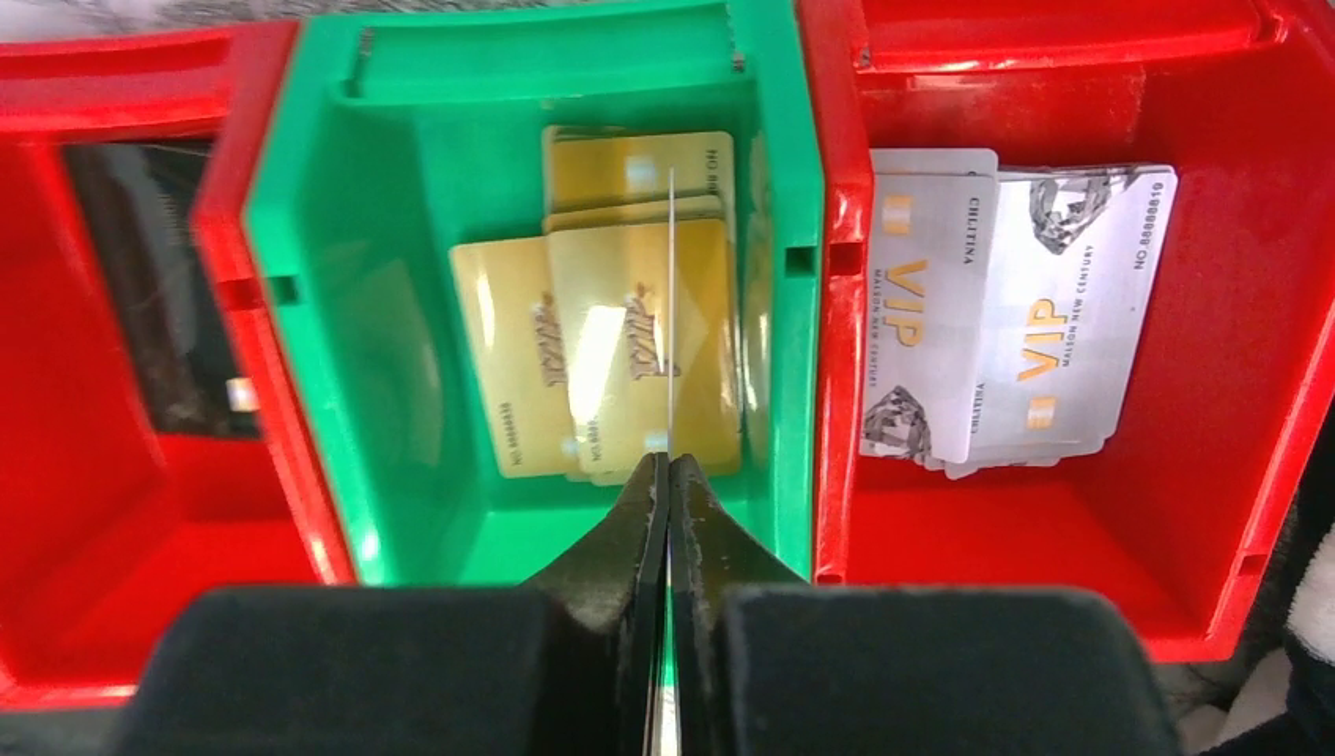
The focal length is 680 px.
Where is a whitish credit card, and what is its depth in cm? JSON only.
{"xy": [1082, 219], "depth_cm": 19.4}
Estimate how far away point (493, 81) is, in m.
0.161
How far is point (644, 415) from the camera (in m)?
0.232
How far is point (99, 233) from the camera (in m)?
0.202
